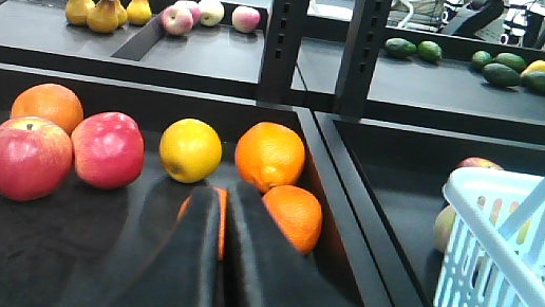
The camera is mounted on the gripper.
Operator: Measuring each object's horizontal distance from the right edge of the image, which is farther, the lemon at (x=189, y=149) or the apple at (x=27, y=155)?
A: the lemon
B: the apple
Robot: B
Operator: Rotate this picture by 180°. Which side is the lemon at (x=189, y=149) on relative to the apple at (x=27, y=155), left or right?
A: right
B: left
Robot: B
